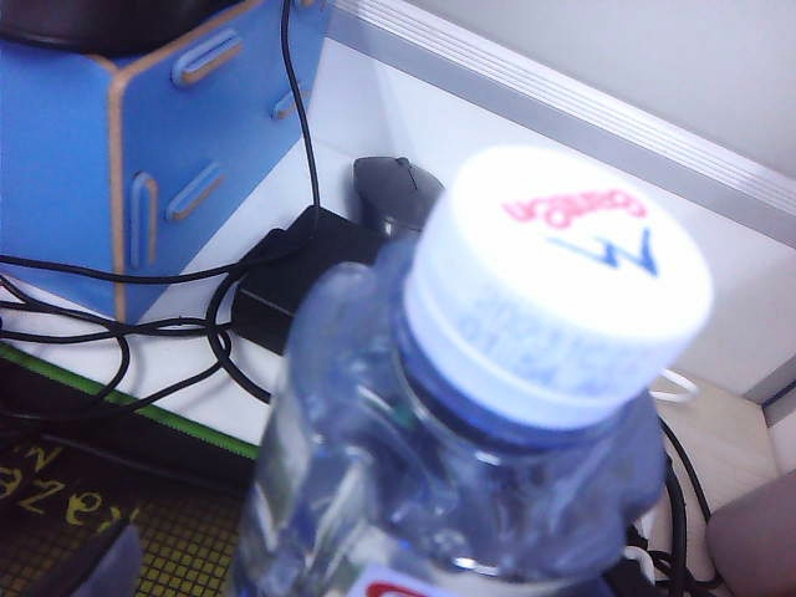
**is the black mouse near (x=396, y=192) farther from the camera than the blue box near (x=149, y=137) or closer? one word please**
Farther

**The blue box near (x=149, y=137) is where the black mouse near (x=396, y=192) has to end up. Which way does it move, left or right?**
Left

**Which vertical direction in the image takes the gripper toward the blue box near (x=149, y=137), down or up?**
Up

